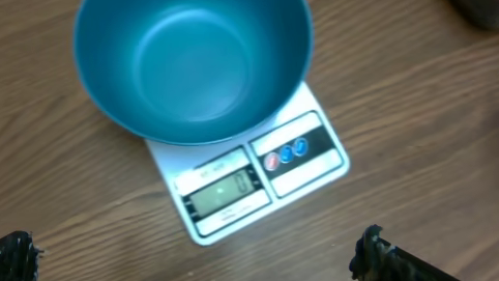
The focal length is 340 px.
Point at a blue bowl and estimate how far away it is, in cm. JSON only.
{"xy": [193, 28], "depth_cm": 30.4}
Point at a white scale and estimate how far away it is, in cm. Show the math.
Pixel: (234, 178)
Endpoints: (170, 196), (326, 118)
Apparent span = √((326 - 170)² + (196 - 118)²) = 174 px
Physical span ≈ 15.3 cm
Depth = focal length · physical span / apparent span = 340 · 15.3 / 174 = 29.9 cm
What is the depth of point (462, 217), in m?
0.29
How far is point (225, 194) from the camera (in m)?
0.29
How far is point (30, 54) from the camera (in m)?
0.35
